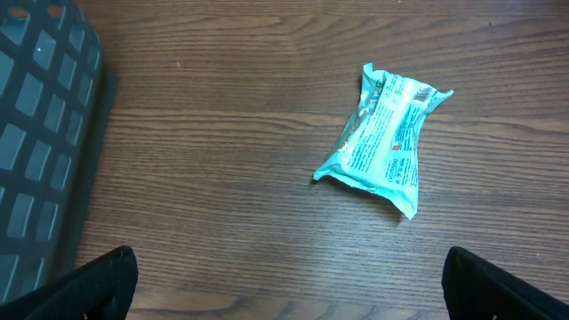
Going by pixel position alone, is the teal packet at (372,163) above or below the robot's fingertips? Above
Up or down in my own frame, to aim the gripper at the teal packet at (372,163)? Down
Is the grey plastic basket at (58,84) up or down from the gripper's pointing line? Up
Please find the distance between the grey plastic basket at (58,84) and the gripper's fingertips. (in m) 0.214 meters
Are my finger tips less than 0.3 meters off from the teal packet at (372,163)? Yep
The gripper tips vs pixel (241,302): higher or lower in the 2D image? Higher
